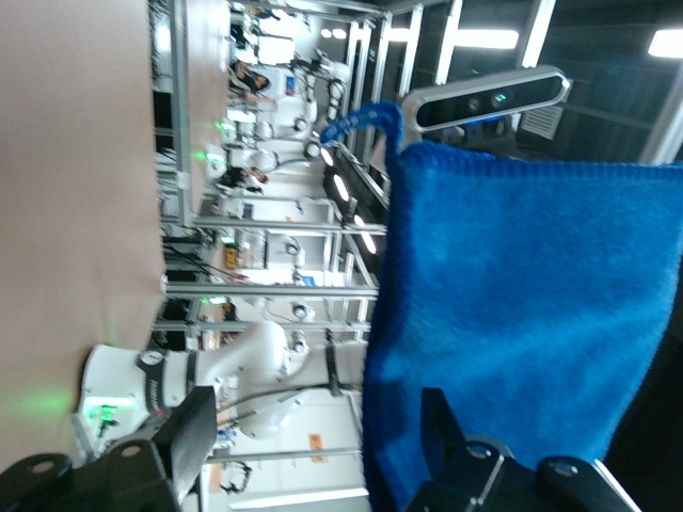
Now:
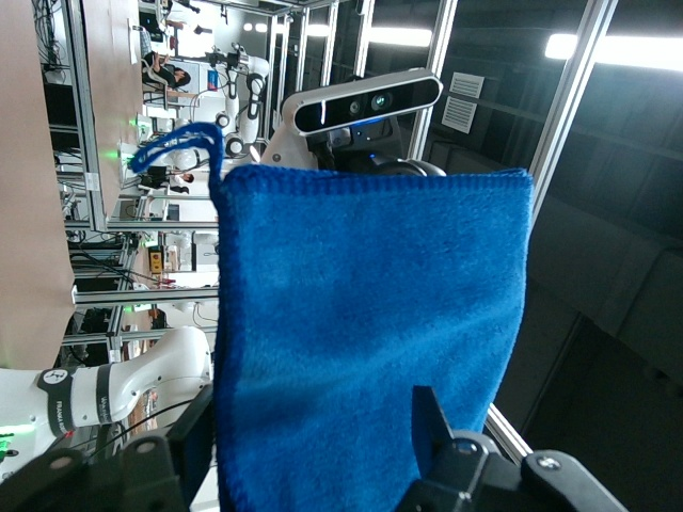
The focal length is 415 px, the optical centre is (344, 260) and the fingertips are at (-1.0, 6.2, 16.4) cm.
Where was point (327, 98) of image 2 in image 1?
[448, 96]
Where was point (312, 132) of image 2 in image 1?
[430, 129]
